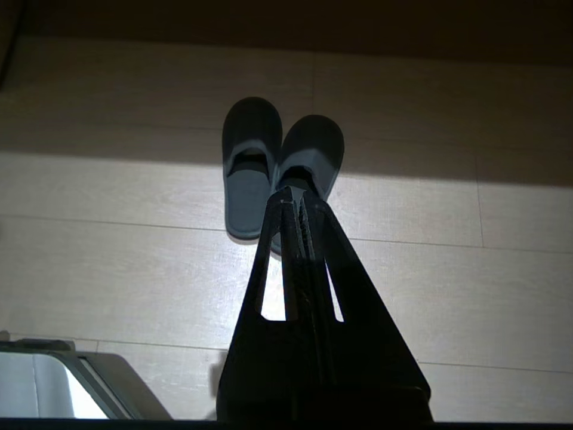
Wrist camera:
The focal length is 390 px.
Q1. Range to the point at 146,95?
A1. 734 mm

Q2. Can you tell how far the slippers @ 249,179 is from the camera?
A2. 673 mm

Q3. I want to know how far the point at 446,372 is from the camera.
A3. 615 mm

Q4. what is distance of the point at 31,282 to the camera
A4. 619 mm

